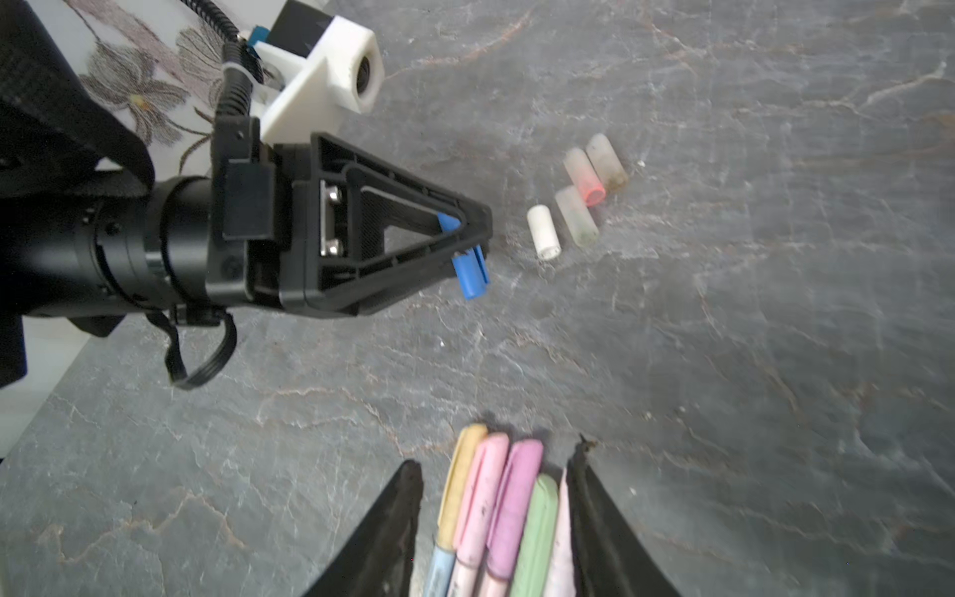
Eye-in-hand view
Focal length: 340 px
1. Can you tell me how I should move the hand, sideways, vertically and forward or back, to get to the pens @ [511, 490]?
Right by 12 mm / down by 73 mm / forward by 48 mm
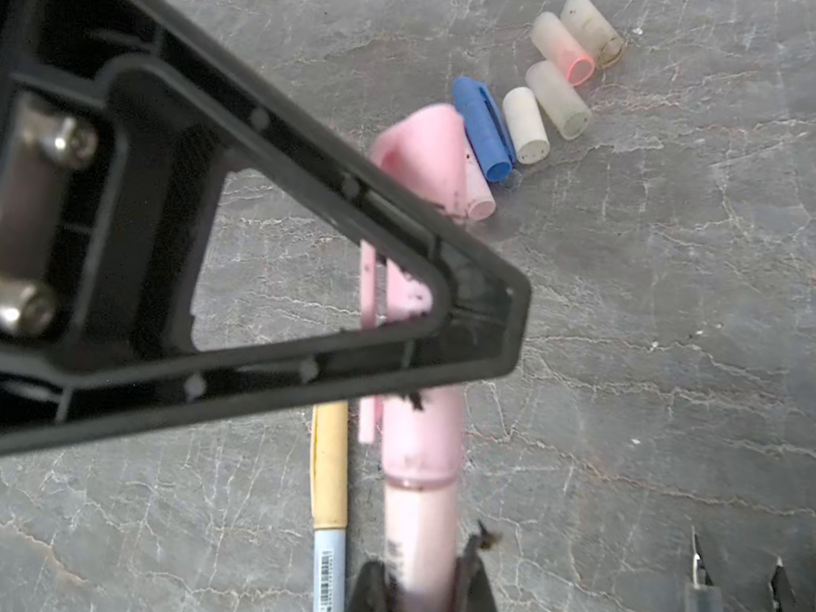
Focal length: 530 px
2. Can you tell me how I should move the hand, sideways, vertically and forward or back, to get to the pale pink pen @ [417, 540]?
Right by 0 mm / up by 16 mm / back by 1 mm
